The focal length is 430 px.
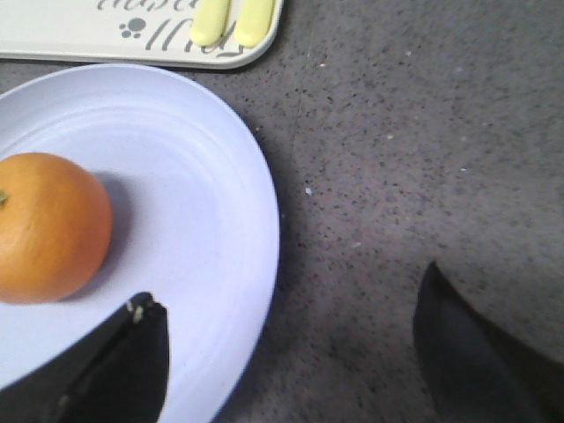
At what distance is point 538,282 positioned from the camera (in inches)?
8.08

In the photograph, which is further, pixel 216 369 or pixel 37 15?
pixel 37 15

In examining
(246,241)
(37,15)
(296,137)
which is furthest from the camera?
(37,15)

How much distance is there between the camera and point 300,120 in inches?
10.28

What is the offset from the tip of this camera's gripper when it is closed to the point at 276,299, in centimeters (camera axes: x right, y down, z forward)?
(-0.4, 1.8, 10.5)

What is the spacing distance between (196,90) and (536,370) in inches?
8.32

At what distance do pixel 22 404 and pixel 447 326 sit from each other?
0.08 m

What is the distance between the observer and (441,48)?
0.27 metres

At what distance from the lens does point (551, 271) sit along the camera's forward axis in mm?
206

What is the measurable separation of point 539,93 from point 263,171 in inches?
6.41

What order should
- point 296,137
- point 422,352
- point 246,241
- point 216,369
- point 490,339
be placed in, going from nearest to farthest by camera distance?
1. point 490,339
2. point 422,352
3. point 216,369
4. point 246,241
5. point 296,137

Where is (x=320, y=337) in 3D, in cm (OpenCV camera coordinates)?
(2.0, 6.6, 21.0)

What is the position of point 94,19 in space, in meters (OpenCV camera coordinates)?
(-0.134, -0.132, 0.318)

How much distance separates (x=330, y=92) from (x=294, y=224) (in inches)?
3.44

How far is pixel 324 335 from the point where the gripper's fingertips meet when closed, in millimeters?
101

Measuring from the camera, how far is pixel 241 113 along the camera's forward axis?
0.886 feet

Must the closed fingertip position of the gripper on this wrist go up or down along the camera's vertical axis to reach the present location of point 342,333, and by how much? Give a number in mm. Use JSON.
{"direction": "down", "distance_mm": 32}

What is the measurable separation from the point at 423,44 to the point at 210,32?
0.14 m

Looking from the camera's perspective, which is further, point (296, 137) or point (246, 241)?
point (296, 137)

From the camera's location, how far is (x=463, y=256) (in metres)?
0.21

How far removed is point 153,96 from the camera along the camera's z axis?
260mm

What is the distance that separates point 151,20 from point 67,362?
0.28 metres

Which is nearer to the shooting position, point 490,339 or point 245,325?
point 490,339

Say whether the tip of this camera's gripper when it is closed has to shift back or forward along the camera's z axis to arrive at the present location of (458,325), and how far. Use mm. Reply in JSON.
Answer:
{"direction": "back", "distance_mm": 27}

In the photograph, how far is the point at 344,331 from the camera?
0.687ft

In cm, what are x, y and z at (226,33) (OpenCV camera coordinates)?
(-3.6, -11.2, 29.3)

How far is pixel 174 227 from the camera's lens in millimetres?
243
